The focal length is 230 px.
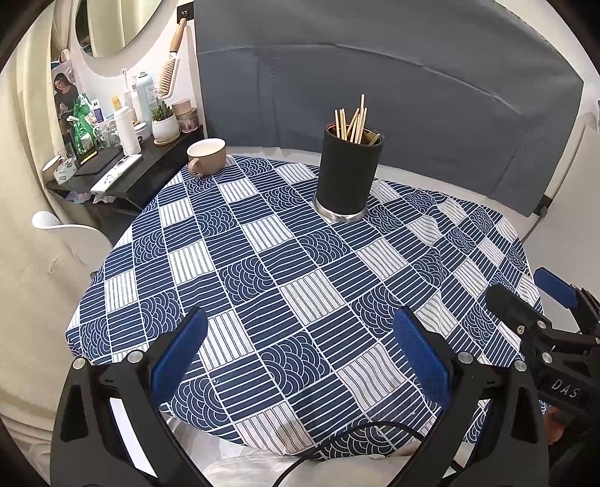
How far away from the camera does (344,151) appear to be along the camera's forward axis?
1.143 ft

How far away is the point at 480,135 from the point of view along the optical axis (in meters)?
0.430

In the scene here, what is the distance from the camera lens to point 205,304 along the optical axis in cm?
31.8

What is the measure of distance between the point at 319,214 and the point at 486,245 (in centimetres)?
42.7

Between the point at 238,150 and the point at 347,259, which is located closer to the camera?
the point at 347,259

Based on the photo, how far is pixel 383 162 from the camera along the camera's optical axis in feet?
1.939

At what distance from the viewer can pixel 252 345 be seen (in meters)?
0.284

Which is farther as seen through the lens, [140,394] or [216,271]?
[216,271]

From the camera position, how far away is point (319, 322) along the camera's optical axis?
312mm

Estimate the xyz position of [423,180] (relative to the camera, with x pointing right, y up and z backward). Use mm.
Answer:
(355, 180, -572)

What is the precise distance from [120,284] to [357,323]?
40.8cm

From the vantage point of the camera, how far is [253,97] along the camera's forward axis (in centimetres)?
52.4

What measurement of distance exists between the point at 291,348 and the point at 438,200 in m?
0.521

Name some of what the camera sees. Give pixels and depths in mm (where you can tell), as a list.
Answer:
- cluttered black shelf (147, 167): 455 mm
- beige mug (206, 156): 479 mm
- white chair (71, 228)
- black cylindrical holder (348, 174): 376 mm

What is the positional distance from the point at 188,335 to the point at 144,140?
2.437ft

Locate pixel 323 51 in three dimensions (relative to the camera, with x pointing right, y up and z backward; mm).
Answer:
(57, 447, -396)

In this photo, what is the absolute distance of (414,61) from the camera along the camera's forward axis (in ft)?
1.175

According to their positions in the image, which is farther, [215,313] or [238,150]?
[238,150]
